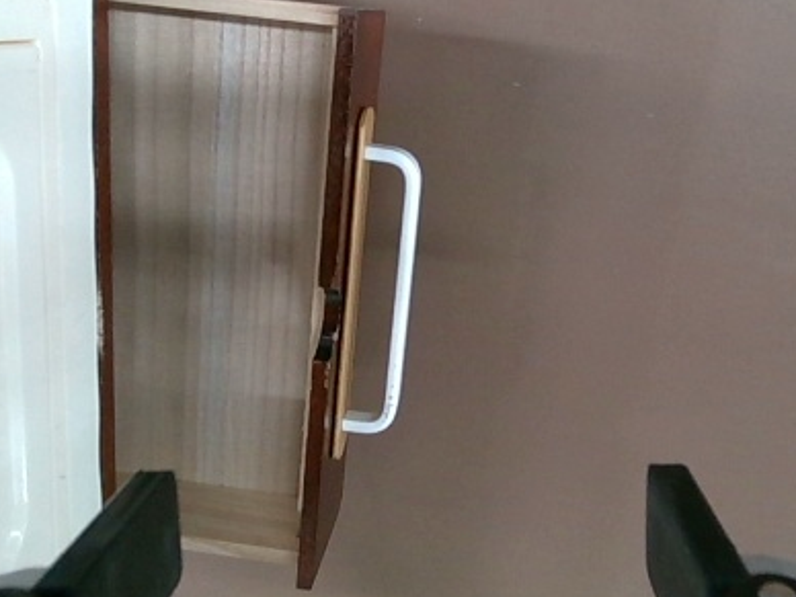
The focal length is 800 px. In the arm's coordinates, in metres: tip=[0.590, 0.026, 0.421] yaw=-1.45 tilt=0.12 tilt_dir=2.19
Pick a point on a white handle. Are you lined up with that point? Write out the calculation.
White handle: at (380, 154)
Going straight down, the gripper lands at: (507, 131)
Offset right in the picture ≈ -0.060 m
Offset up in the picture ≈ 0.010 m (measured in the arm's xy plane; from this camera angle, the point appears below the landing spot)
Picture right, in the arm's axes = (cos(yaw), sin(yaw)) = (cos(-1.45), sin(-1.45)) = (0.121, -0.993)
Picture up, in the arm's axes = (-sin(yaw), cos(yaw)) = (0.993, 0.121)
Move = offset right × picture right + offset up × picture up = -0.060 × (0.121, -0.993) + 0.010 × (0.993, 0.121) = (0.003, 0.061) m
Goal = tip + move = (0.590, 0.026) + (0.003, 0.061) = (0.593, 0.087) m
Distance to move = √(0.003² + 0.061²) = 0.061 m
Lined up (within 0.02 m)? 0.061 ≥ 0.02, so no
